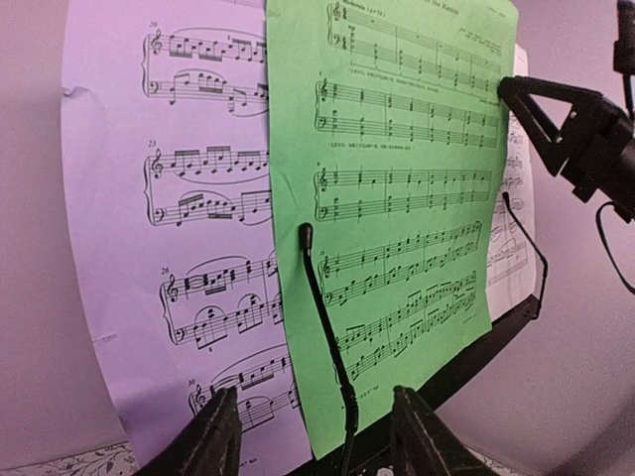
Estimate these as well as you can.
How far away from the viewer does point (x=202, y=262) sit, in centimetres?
12.4 centimetres
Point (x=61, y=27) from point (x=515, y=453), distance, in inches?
47.2 inches
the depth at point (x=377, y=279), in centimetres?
18.7 centimetres
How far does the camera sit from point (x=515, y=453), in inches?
21.8 inches
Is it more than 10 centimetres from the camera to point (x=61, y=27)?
Yes
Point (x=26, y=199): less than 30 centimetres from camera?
No
